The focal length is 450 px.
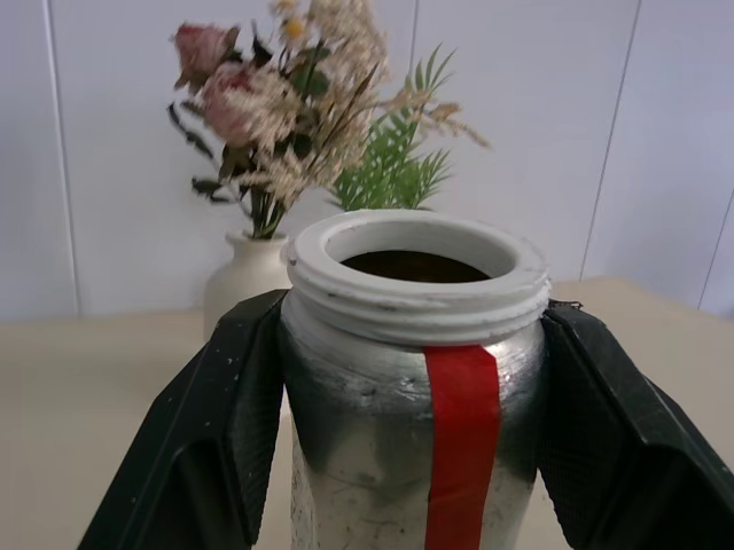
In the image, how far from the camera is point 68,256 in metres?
0.502

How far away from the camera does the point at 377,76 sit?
0.264m

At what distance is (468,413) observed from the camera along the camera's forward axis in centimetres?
6.3

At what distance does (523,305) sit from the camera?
0.066m

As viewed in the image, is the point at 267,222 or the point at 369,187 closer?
the point at 267,222

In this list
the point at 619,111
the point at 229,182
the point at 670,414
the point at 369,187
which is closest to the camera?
the point at 670,414

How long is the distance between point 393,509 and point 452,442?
16 mm

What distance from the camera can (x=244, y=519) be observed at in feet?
0.216

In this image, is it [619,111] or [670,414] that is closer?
[670,414]

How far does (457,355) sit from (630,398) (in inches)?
0.95

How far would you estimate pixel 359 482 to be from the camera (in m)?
0.071

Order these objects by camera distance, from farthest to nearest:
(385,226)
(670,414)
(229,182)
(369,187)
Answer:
(369,187)
(229,182)
(385,226)
(670,414)

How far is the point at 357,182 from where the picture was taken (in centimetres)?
46.4

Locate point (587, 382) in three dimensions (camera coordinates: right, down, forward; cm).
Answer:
(3.3, 1.5, 6.6)

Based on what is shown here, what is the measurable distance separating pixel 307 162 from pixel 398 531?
0.828 feet

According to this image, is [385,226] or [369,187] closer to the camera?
[385,226]

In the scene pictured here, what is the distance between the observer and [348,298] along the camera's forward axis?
2.48 inches

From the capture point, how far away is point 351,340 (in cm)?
6.6

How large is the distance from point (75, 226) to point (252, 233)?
0.271 m

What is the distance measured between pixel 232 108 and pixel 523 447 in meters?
0.245

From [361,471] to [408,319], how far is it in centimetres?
2.6

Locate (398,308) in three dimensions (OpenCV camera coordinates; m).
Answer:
(0.004, 0.004, 0.062)

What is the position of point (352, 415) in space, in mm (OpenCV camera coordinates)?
(-2, 20, 66)
